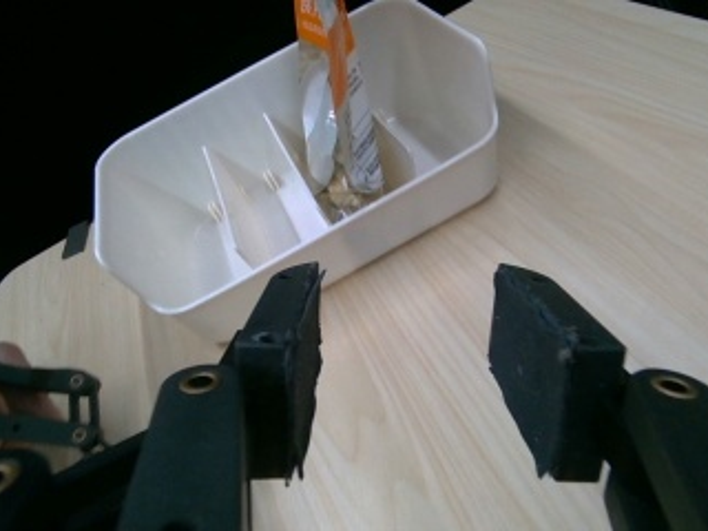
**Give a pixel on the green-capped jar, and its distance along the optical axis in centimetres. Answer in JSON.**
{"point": null, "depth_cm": null}

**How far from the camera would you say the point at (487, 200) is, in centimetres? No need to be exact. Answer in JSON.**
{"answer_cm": 31}

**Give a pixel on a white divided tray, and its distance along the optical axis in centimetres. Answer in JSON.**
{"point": [169, 193], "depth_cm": 36}

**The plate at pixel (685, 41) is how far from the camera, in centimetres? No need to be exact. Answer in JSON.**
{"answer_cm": null}

